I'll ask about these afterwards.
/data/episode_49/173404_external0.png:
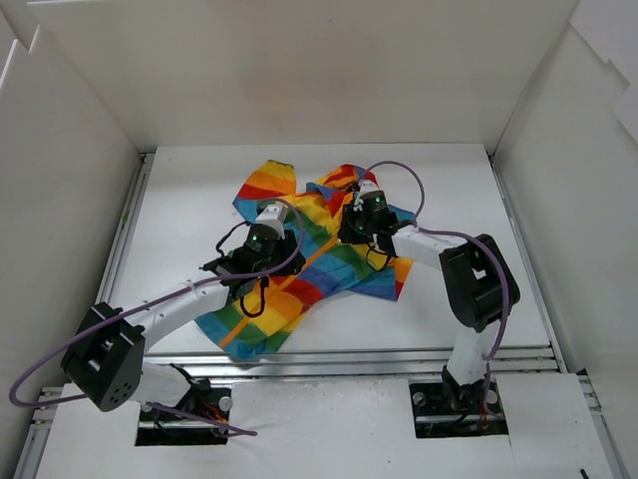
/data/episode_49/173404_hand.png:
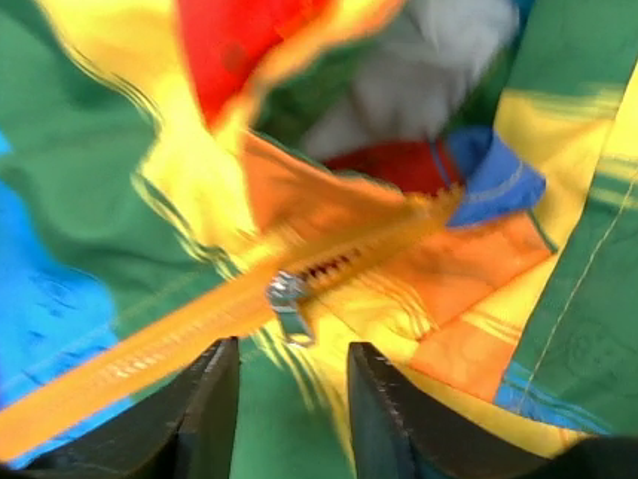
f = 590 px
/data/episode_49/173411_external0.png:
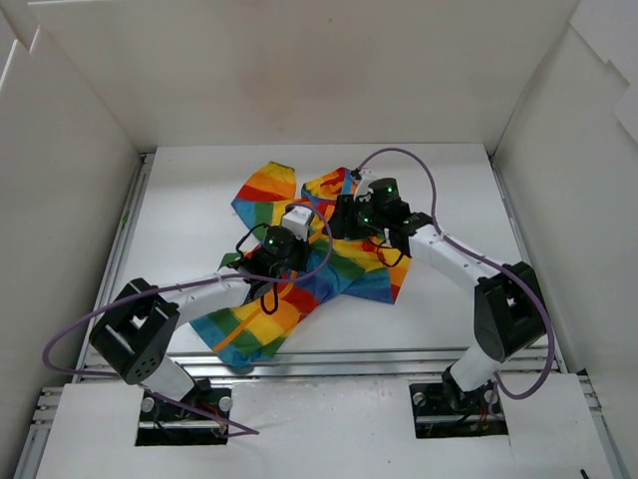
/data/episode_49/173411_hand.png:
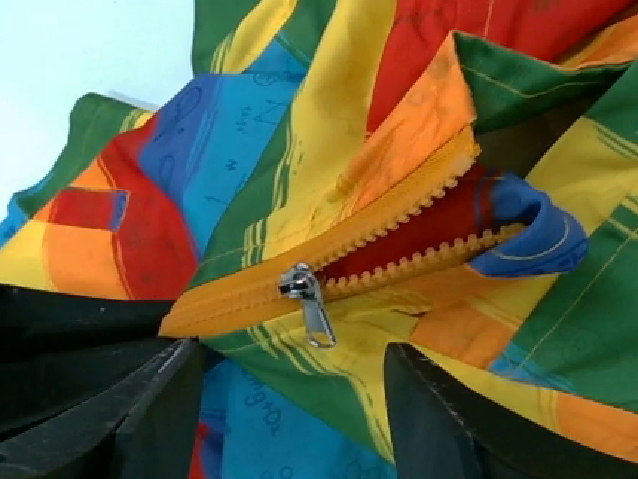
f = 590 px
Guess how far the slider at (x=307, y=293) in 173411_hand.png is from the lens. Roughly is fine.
around 6in
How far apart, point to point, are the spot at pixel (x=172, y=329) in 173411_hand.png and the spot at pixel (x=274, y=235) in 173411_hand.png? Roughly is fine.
around 2in
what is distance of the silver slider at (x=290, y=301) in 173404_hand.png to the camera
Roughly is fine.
around 6in
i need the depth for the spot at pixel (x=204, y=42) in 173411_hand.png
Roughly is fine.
around 13in
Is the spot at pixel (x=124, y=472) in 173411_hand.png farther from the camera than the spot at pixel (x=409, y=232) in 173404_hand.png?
no
